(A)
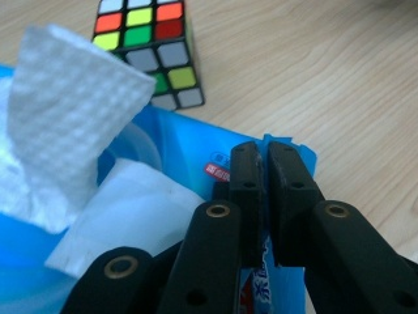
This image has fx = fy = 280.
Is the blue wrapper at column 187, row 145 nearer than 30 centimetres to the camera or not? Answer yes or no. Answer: yes
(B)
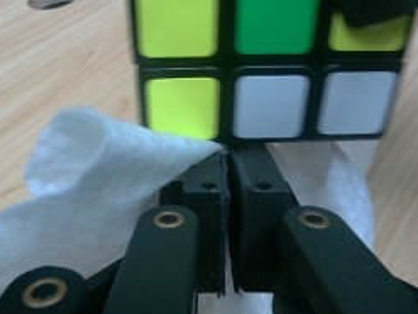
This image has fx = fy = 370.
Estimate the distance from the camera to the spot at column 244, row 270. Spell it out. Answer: eight centimetres
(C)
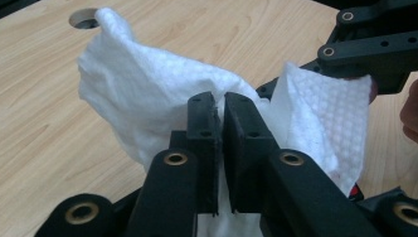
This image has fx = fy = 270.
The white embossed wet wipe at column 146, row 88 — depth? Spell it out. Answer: eleven centimetres
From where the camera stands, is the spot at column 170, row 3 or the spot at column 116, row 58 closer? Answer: the spot at column 116, row 58
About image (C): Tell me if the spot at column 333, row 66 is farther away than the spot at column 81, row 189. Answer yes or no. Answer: no
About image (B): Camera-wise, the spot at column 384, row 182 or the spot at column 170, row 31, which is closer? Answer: the spot at column 170, row 31
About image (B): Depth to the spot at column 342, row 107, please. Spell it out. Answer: twelve centimetres
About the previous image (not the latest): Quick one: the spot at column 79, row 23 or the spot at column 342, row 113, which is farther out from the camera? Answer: the spot at column 79, row 23
